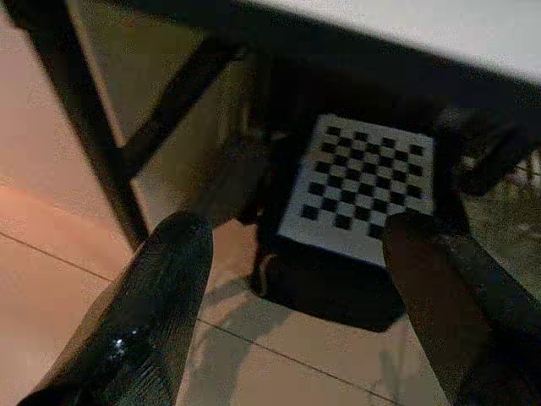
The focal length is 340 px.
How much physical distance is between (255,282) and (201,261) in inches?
28.10

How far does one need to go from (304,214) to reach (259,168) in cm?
35.9

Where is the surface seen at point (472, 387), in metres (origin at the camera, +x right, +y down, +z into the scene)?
(0.037, 0.035, 0.062)

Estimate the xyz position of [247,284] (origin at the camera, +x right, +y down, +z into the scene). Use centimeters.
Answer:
(-5.4, 20.4, 80.5)

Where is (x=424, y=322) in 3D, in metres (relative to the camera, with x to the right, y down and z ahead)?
(0.035, 0.028, 0.077)

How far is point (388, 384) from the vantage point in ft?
2.339

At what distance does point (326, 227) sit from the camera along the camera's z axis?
24.35 inches

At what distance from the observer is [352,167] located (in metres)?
0.710

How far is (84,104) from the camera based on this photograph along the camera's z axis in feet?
0.937

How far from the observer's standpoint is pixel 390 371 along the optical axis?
72.7cm

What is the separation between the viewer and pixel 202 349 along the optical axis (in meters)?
0.721

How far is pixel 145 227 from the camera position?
476 mm

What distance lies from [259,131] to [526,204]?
80.6 cm

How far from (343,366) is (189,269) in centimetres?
75.6

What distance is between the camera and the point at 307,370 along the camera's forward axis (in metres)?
0.714

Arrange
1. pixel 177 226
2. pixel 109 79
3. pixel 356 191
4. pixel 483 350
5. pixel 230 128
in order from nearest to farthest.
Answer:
1. pixel 483 350
2. pixel 177 226
3. pixel 109 79
4. pixel 356 191
5. pixel 230 128

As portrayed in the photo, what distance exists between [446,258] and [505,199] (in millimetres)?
1122

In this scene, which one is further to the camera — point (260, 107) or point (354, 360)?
point (260, 107)

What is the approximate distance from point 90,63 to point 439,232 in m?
0.296

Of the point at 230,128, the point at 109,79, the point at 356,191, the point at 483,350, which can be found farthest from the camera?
the point at 230,128

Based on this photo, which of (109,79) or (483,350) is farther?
(109,79)

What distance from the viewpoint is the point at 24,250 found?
0.782 m
